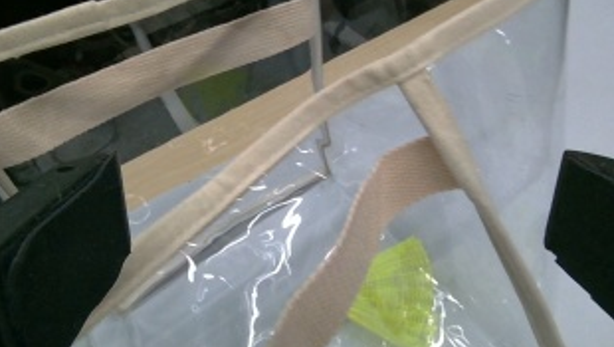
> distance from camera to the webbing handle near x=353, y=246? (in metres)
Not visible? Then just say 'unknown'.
0.14 m
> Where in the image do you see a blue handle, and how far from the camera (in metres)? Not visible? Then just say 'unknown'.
unknown
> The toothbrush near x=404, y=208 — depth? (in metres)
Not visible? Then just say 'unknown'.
unknown
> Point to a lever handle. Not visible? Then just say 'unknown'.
unknown
